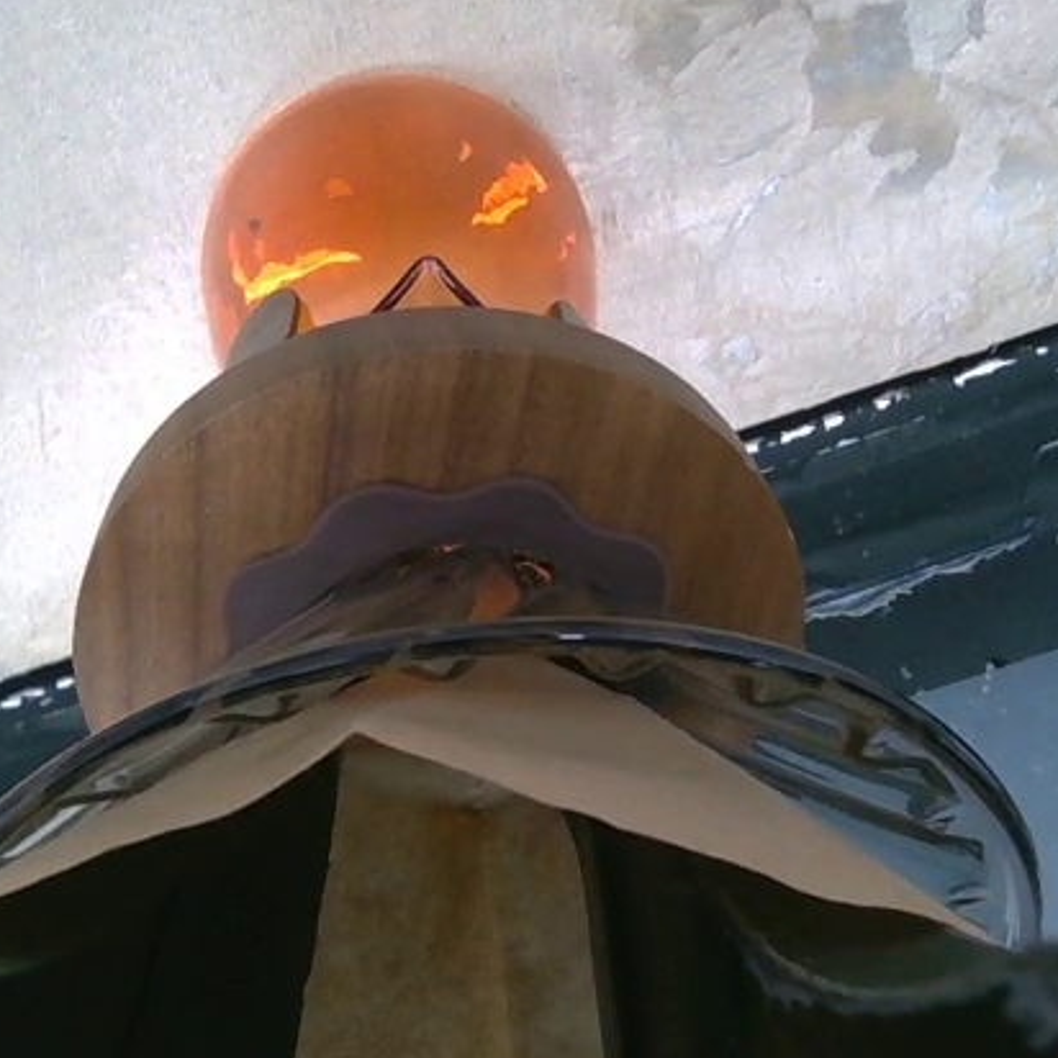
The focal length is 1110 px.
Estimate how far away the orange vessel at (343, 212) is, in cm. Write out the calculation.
True size ≈ 8.5 cm
Edge pixels: (205, 227), (576, 188)
Apparent size = sqrt((576 - 205)^2 + (227 - 188)^2) = 373 px
Depth = focal length * true size / apparent size = 1110 * 8.5 / 373 = 25.3 cm
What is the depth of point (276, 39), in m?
0.23
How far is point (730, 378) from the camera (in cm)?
29.5
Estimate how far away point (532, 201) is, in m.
0.25
